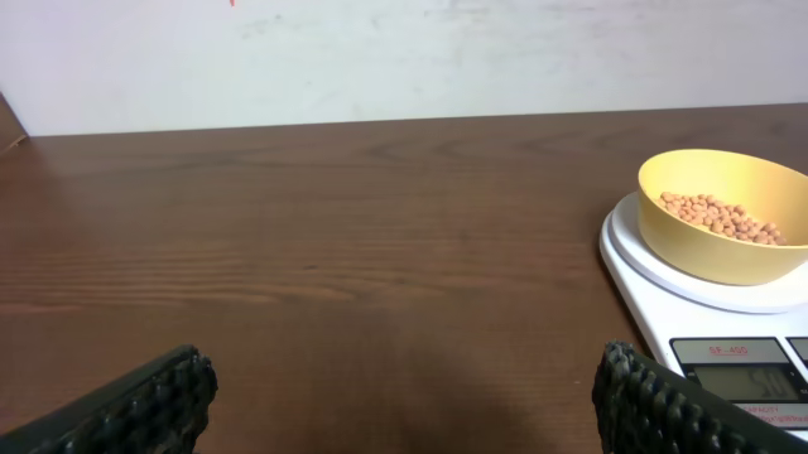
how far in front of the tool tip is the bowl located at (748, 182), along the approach About 9.1in.
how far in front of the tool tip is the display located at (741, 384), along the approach About 3.9in.
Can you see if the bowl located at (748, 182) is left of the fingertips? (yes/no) No.
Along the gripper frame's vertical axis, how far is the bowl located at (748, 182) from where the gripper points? Down 1.4in.
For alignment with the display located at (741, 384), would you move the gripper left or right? Right.
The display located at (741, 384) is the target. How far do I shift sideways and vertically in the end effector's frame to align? Right 7.6in, down 4.4in.
